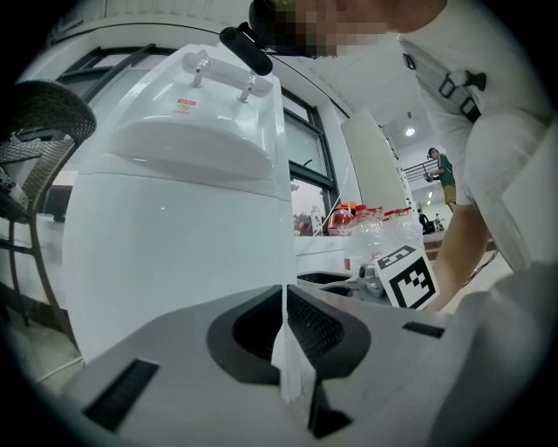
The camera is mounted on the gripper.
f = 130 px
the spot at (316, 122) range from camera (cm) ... 177
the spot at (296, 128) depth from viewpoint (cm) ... 141
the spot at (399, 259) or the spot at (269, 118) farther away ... spot at (269, 118)
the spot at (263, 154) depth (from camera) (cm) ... 16
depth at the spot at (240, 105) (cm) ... 22
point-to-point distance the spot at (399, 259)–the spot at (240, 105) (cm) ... 38
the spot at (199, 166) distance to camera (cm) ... 12
